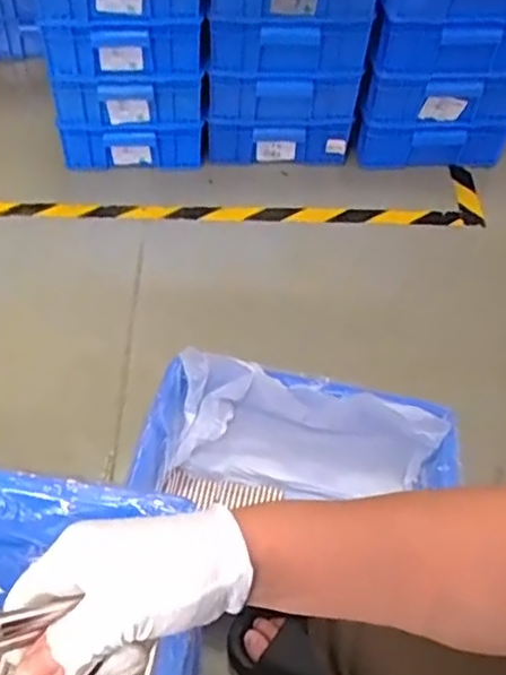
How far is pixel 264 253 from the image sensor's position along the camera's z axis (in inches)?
51.56

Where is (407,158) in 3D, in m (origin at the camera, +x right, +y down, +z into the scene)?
(0.304, -0.357, 1.435)

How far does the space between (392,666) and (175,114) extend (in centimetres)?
110.8

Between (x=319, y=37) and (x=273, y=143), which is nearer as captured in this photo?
(x=319, y=37)

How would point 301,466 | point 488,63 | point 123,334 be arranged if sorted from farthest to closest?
1. point 488,63
2. point 123,334
3. point 301,466

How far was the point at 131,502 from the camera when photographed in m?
0.516

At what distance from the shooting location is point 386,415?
94.8cm

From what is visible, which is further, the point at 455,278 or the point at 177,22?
the point at 455,278

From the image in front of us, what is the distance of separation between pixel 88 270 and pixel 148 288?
11.4 centimetres

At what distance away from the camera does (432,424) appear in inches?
36.99

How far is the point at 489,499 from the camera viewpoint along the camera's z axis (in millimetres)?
404

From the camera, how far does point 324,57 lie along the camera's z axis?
1259mm

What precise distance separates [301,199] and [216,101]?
26.2 centimetres

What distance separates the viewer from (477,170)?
1442 mm

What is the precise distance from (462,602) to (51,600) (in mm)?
225

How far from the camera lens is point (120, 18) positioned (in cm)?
116.9

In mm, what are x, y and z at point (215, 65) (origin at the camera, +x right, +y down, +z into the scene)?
(-72, -489, 1257)

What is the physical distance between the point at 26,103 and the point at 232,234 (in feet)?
2.179

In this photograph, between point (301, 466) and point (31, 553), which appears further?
point (301, 466)

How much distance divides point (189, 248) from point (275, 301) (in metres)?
0.193

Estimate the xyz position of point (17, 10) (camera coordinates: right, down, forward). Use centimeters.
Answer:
(-53.4, -73.4, 153.3)

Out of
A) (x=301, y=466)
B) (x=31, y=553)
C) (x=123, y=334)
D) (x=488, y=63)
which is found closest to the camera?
(x=31, y=553)

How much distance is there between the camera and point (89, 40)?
119.3 cm
